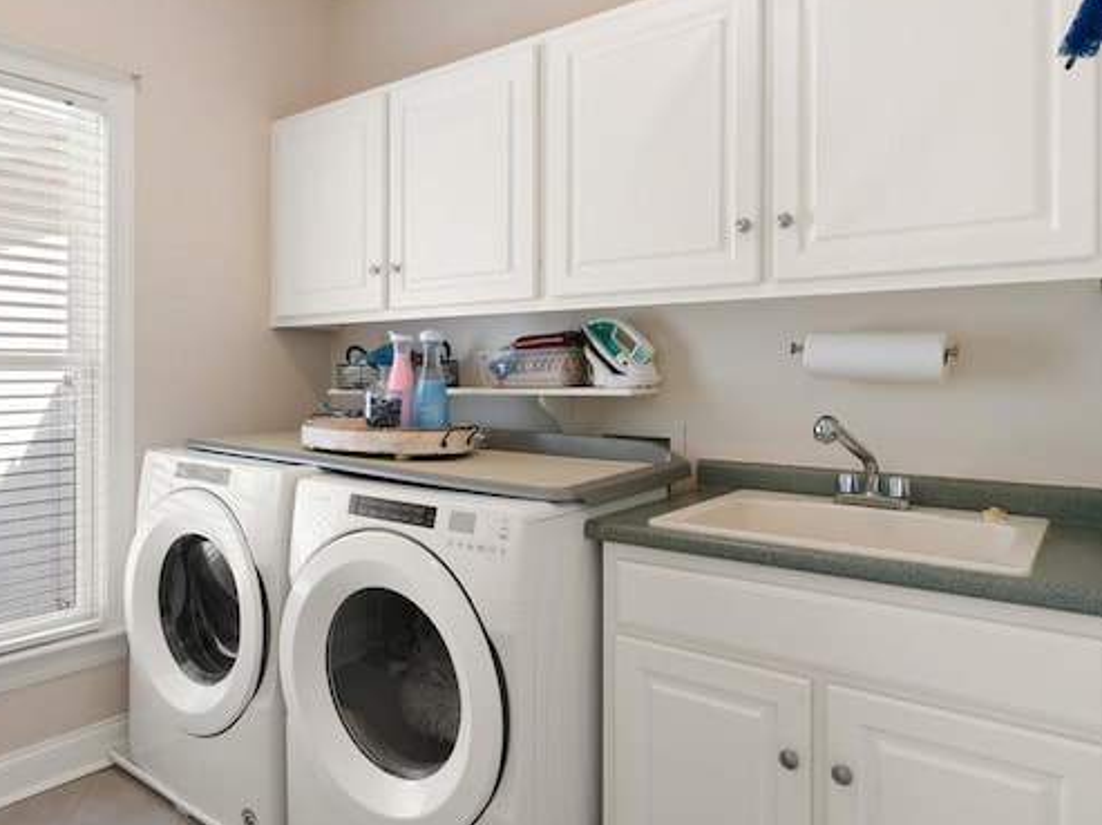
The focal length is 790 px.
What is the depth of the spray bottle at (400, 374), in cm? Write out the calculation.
Opposite edges: (405, 334), (398, 425)
Physical span ≈ 24.9 cm
Apparent span = √((405 - 398)² + (425 - 334)²) = 91 px
Distance = focal length × physical span / apparent span = 790 × 24.9 / 91 = 216.2 cm
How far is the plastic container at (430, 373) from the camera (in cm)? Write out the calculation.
Opposite edges: (430, 329), (430, 429)
Physical span ≈ 26.9 cm
Apparent span = 429 - 329 = 100 px
Distance = focal length × physical span / apparent span = 790 × 26.9 / 100 = 212.5 cm
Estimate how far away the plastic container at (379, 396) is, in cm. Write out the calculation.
Opposite edges: (382, 367), (382, 428)
Physical span ≈ 16.1 cm
Apparent span = 428 - 367 = 61 px
Distance = focal length × physical span / apparent span = 790 × 16.1 / 61 = 208.5 cm
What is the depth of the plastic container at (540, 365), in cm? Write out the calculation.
Opposite edges: (483, 370), (587, 367)
Physical span ≈ 29.3 cm
Apparent span = √((587 - 483)² + (370 - 367)²) = 104 px
Distance = focal length × physical span / apparent span = 790 × 29.3 / 104 = 222.6 cm
